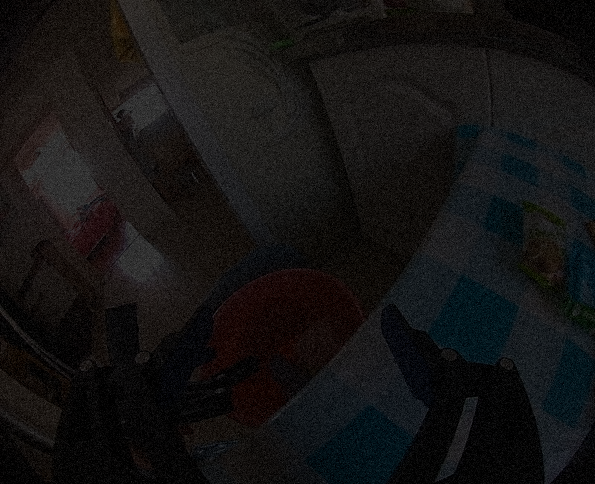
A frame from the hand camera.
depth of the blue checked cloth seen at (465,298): 12.6 centimeters
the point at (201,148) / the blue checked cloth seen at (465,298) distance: 49.6 centimeters
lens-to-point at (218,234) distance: 145.9 centimeters
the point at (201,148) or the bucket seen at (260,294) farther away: the point at (201,148)
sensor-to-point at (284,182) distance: 62.8 centimeters
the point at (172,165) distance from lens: 198.0 centimeters
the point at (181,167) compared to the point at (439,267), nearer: the point at (439,267)
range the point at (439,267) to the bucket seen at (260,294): 25.0 centimeters
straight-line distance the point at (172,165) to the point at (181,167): 20.6 centimeters
